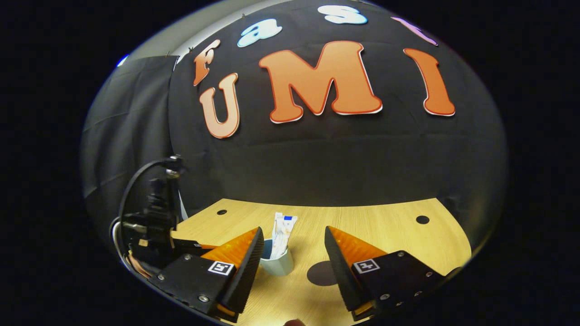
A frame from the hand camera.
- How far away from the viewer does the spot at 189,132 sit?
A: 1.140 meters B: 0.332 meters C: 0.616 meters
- C
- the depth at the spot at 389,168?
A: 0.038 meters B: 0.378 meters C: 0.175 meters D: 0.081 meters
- B
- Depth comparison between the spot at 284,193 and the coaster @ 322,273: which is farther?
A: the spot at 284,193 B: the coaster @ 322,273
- A
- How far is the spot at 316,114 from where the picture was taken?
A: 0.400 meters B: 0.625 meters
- A
